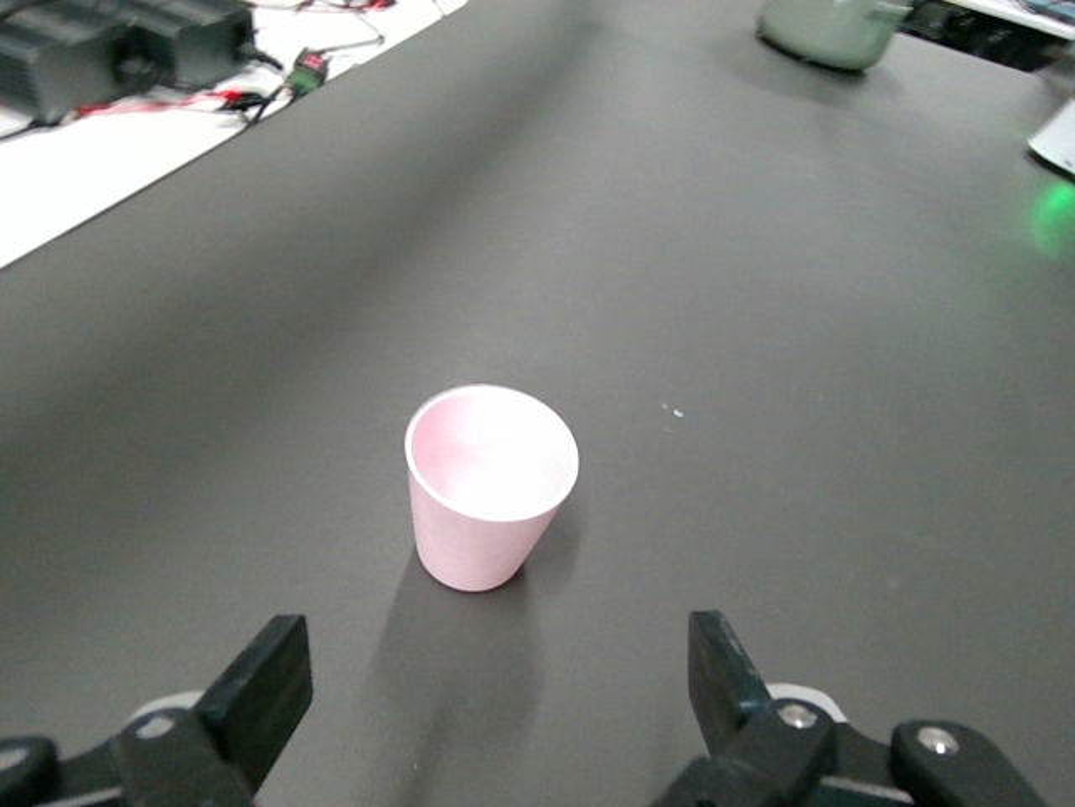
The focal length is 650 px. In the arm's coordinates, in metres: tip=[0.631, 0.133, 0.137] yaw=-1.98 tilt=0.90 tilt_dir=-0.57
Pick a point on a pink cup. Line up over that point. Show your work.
Pink cup: at (491, 454)
Where the gripper would land: below the picture
Error right in the picture ≈ 0.002 m
Error up in the picture ≈ 0.144 m
Picture right, in the arm's axes = (cos(yaw), sin(yaw)) = (cos(-1.98), sin(-1.98)) = (-0.398, -0.917)
Picture up, in the arm's axes = (-sin(yaw), cos(yaw)) = (0.917, -0.398)
Move = error right · picture right + error up · picture up = 0.002 · (-0.398, -0.917) + 0.144 · (0.917, -0.398) = (0.131, -0.059) m
New position = tip + move = (0.631, 0.133) + (0.131, -0.059) = (0.762, 0.074) m
Length of the move = √(0.131² + (-0.059)²) = 0.144 m
Lined up to begin with (within 0.02 m)? 0.144 ≥ 0.02, so no
